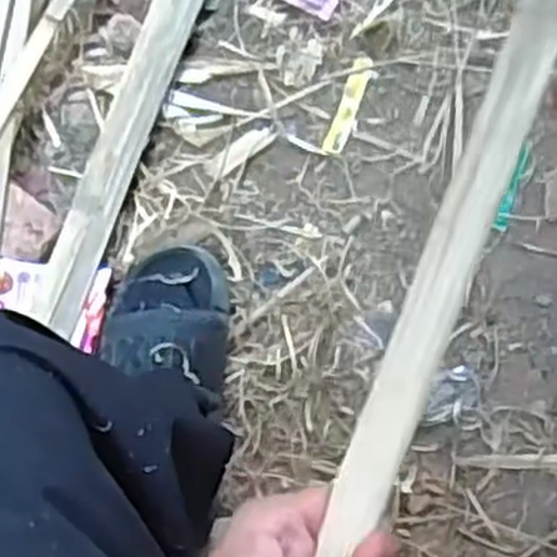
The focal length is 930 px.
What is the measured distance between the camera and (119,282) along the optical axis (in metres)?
0.85

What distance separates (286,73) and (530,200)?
0.829 feet

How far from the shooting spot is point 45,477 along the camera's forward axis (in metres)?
0.35

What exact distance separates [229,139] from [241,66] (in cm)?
6.8

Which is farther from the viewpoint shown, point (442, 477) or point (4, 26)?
point (4, 26)

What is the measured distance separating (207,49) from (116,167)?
5.55 inches

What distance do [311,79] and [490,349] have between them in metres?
0.30

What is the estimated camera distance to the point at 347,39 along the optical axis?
88.7cm

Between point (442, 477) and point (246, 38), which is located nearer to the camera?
point (442, 477)

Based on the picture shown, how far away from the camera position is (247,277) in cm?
83.6

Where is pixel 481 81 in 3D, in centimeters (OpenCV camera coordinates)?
(18.3, -17.4, 86.0)

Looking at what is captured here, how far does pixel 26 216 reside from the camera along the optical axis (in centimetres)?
84.8

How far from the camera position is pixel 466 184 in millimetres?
368

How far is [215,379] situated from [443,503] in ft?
0.75

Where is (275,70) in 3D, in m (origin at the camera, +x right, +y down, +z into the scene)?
(-0.002, -0.189, 0.890)

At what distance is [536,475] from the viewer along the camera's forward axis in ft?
2.62

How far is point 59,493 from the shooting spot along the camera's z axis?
357mm

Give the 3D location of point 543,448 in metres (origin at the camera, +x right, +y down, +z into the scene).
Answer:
(0.235, 0.151, 0.802)

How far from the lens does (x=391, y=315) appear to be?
835mm

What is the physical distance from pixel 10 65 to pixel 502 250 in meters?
0.48
